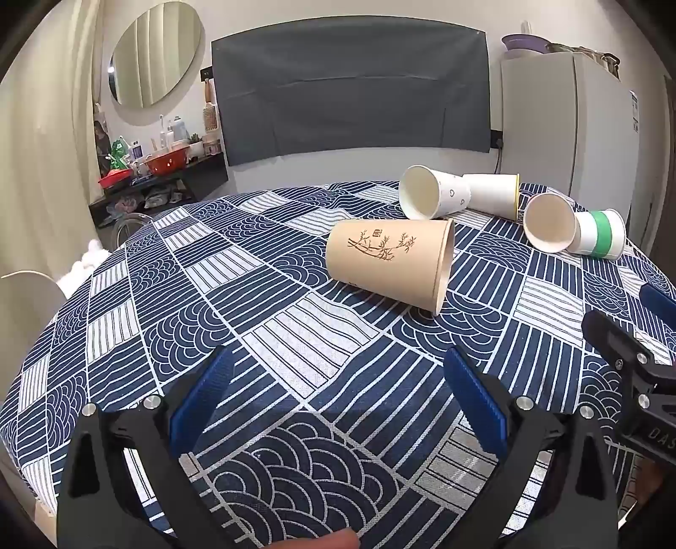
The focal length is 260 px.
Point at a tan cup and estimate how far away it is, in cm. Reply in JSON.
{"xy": [402, 260], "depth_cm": 15.7}
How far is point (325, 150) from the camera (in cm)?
94.5
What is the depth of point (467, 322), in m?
0.172
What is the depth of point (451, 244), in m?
0.194
